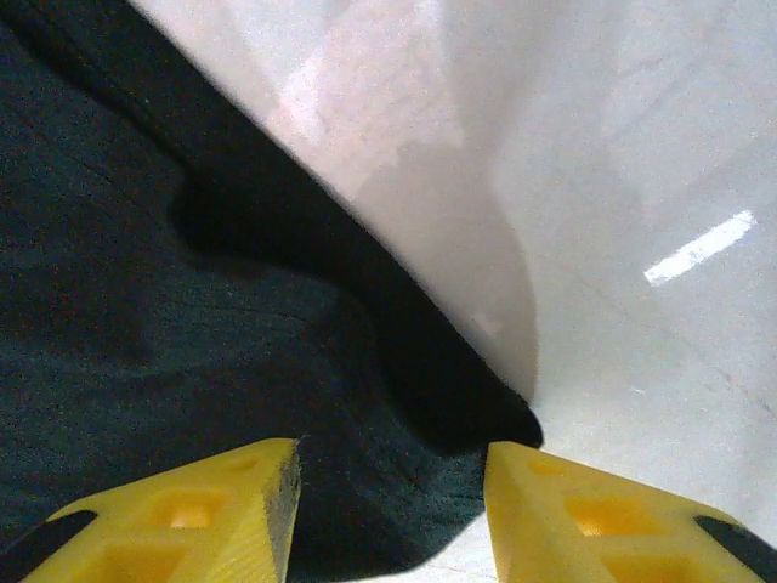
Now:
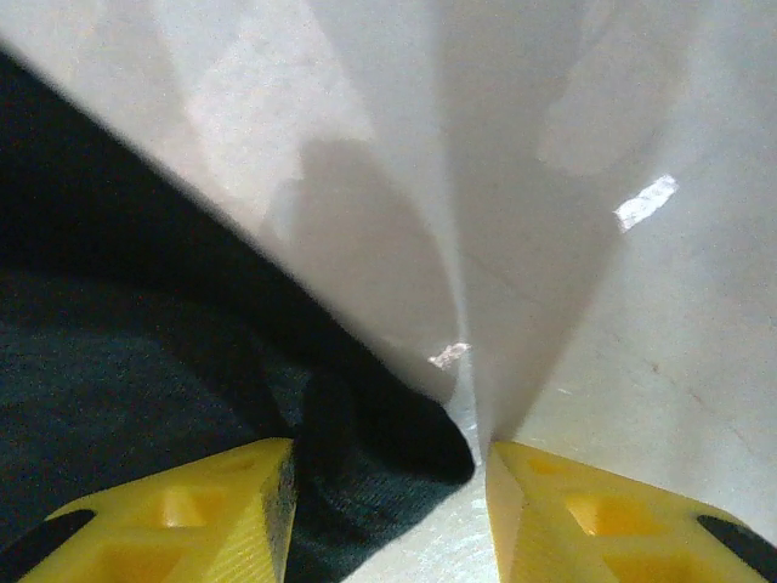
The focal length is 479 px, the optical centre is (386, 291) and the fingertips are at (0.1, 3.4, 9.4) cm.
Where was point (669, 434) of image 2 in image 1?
[740, 441]
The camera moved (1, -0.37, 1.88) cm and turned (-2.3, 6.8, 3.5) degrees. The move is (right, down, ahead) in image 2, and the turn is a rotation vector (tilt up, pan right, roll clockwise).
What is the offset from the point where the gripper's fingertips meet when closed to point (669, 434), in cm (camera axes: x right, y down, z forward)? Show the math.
Same point in image 1: (740, 441)
Lens distortion: small
Without the rotation = (740, 441) rotated by (2.3, -6.8, -3.5) degrees = (663, 391)
Disparity in y = 391 - 434 = -43 px
Pixels from centre = 391 - 291 = 100 px
Depth = (focal length * move down - pixels from centre * move ahead) / disparity = (479 * (-0.37) - 100 * 1.88) / (-43) = (-177.23 - 188) / (-43) = -365.23 / (-43) = 8.5 cm
Right of the camera = (x - centre x) * depth / focal length = (669 - 386) * 8.5 / 479 = 5.0 cm
Down from the camera = (y - centre y) * depth / focal length = (434 - 291) * 8.5 / 479 = 2.5 cm
Offset = (right, down, depth) - fingertips = (5.0, 2.5, 8.5) - (0.1, 3.4, 9.4) = (4.9, -0.9, -0.9) cm
Would closing now pinch that exact spot? maybe
